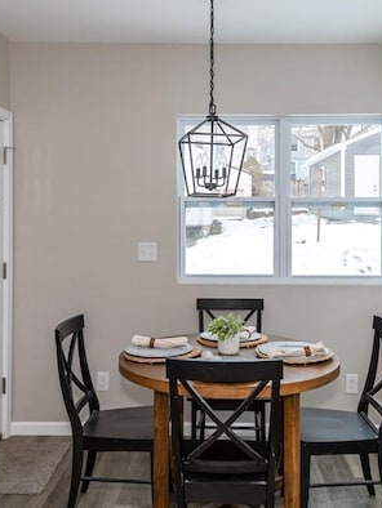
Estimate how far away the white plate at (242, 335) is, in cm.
286.4
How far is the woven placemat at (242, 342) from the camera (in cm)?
279.5
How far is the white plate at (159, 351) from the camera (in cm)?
256.6
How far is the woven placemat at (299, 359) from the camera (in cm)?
244.7
